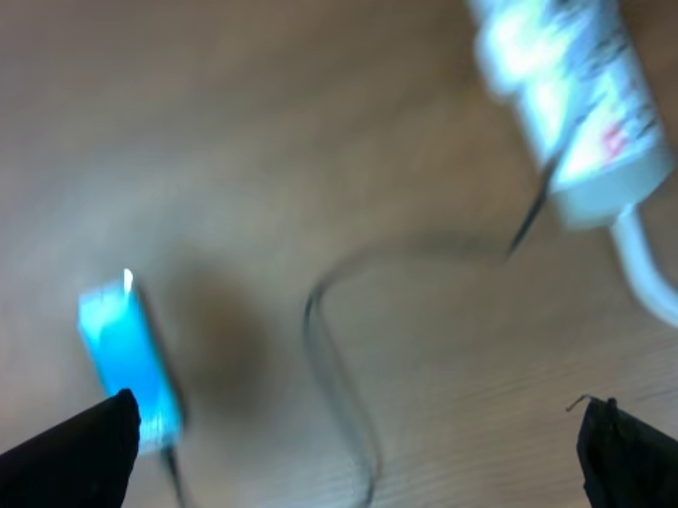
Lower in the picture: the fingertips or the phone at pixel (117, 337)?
The fingertips.
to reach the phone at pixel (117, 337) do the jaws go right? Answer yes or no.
No.
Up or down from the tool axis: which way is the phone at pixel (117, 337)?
down
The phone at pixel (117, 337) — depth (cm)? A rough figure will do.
42
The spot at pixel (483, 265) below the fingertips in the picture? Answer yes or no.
No.
